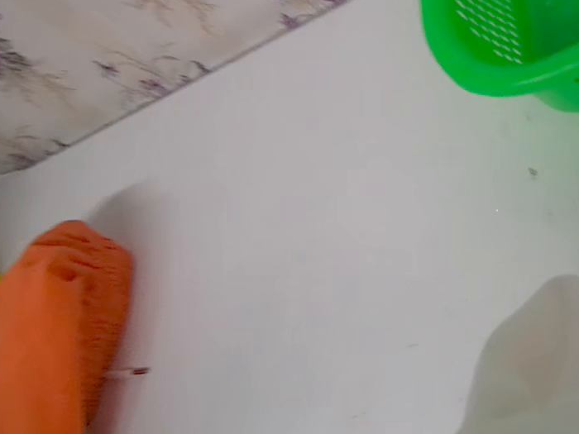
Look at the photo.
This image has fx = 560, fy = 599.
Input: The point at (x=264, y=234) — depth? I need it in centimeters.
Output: Maybe 46.5 cm.
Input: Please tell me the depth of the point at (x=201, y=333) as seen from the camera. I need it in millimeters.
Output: About 477 mm.
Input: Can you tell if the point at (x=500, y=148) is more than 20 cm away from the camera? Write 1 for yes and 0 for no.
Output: 1
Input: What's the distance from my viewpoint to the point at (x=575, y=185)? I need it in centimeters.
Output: Close to 29.8 cm.
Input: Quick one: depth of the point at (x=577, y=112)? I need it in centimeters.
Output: Roughly 30.8 cm from the viewpoint.
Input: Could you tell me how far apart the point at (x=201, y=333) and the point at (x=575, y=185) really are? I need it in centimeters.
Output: Around 30.3 cm.
